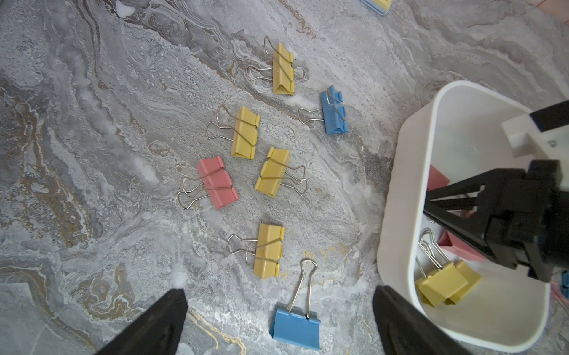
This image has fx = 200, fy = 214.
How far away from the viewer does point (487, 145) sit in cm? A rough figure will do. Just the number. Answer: 27
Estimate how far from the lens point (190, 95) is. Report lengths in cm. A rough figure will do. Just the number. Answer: 23
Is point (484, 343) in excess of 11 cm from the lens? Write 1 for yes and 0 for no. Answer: 1
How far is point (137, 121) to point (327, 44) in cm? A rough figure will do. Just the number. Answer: 25
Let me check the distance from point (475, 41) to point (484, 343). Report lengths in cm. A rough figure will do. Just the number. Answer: 38
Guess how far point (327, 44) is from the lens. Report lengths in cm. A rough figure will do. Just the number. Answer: 27
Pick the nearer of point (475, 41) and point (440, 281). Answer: point (440, 281)
